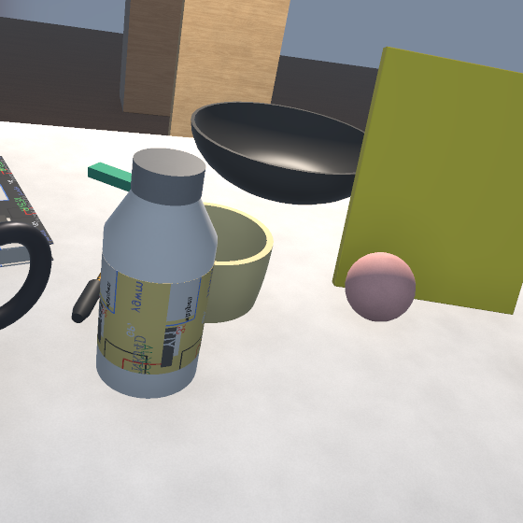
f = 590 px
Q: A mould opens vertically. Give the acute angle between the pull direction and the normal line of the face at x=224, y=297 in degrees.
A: 85
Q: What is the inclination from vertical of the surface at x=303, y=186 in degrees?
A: 25
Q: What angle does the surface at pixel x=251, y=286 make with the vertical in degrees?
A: 4
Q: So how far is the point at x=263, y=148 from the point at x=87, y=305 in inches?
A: 12
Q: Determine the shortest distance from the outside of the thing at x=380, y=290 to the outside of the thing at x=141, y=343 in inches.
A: 4
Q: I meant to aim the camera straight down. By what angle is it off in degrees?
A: 61
